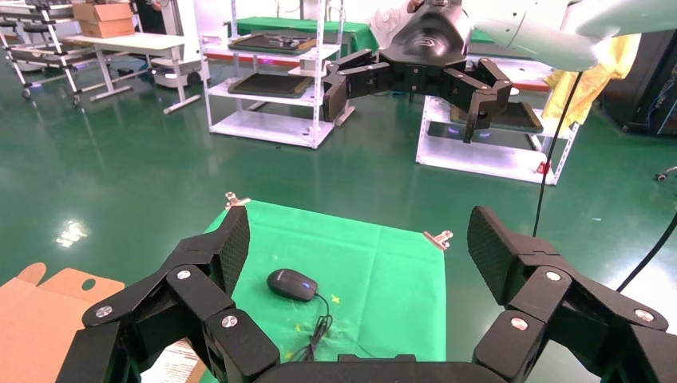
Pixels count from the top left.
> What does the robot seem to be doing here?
It seems to be getting ready to pack a computer mouse into a cardboard box.
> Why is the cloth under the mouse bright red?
It isn't red; the cloth is green.
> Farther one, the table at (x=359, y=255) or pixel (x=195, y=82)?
pixel (x=195, y=82)
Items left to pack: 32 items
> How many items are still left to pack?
32 items
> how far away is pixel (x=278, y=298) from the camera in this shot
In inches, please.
26.7 inches
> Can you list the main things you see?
Mouse, green cloth, clips, cardboard box, robot grippers, white shelves, tables
